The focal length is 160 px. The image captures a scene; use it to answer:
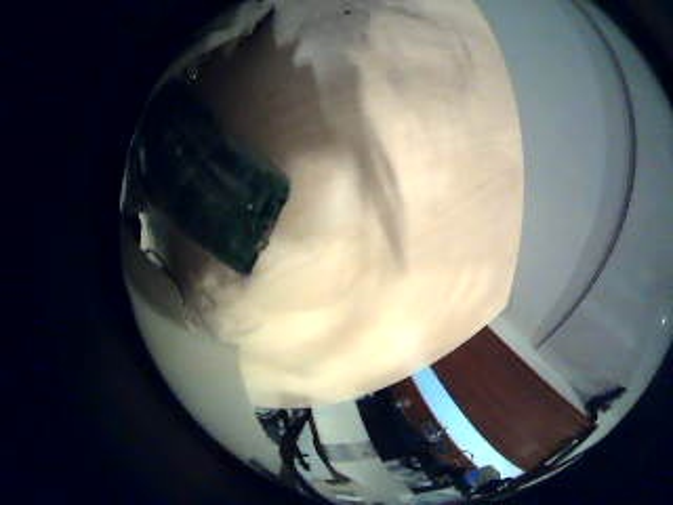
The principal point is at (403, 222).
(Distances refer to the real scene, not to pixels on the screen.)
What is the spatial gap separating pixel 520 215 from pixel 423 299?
0.372 feet

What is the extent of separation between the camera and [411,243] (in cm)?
8.2

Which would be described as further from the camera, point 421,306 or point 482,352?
point 482,352

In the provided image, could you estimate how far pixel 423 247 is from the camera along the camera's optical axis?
0.086m

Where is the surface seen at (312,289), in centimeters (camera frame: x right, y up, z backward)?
(-4.5, -3.3, -6.7)

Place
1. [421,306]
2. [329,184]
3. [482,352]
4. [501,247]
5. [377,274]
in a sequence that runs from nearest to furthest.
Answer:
[329,184], [377,274], [421,306], [501,247], [482,352]

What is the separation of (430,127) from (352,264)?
0.073 meters

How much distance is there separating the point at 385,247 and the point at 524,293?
3.453 ft

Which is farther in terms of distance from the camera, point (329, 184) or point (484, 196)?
point (484, 196)

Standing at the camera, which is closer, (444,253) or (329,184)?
(329,184)

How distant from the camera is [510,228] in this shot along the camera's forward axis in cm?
12.3

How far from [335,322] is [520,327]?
1.344 meters

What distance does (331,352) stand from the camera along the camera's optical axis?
0.287 feet

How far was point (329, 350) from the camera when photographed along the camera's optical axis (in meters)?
0.086

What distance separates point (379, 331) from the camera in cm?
9.8

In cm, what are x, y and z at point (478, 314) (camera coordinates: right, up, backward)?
(8.9, -11.1, -16.2)

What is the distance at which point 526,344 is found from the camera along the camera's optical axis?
0.750 metres

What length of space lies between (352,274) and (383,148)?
60 mm

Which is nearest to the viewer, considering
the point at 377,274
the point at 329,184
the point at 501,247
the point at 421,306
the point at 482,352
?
the point at 329,184

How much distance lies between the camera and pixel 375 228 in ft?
0.232

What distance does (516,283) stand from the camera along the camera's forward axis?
0.778 meters

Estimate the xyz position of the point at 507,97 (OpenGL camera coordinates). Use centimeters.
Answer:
(7.1, 8.5, -7.6)

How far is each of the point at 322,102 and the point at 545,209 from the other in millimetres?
707
